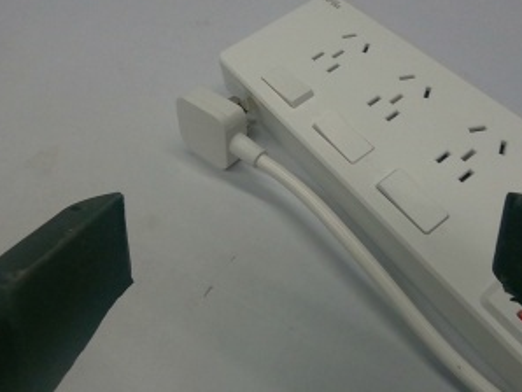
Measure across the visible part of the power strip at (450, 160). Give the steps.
Actual size ≈ 8.8 cm
Edges: (371, 236), (504, 109)
Size in pixels = √((504 − 371)² + (236 − 109)²) = 184 px
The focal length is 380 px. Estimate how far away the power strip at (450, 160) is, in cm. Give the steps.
Depth = focal length × actual size ÷ size in pixels = 380 × 8.8 ÷ 184 = 18.2 cm
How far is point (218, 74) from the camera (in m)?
0.25
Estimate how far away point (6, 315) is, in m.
0.06
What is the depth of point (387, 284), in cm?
15.5
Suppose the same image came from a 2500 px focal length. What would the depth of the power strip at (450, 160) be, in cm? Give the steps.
Depth = focal length × actual size ÷ size in pixels = 2500 × 8.8 ÷ 184 = 119.6 cm
